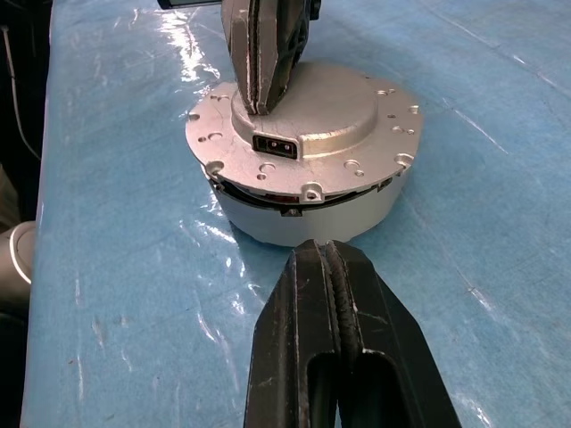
Which one is deeper in the image, the housing at pixel 309,209 or the spot at 427,91?
A) the housing at pixel 309,209 B) the spot at 427,91
Answer:
B
For my depth test, please say which of the spot at 459,117 and the spot at 421,118 is the farther object.
A) the spot at 421,118 B) the spot at 459,117
Answer:
B
Depth of the spot at 52,137 from the viewer?
A) 25.6 cm B) 14.4 cm
Answer:
A
At what distance from the camera does the spot at 211,397 appear?
A) 26.2 cm B) 13.2 cm
Answer:
B
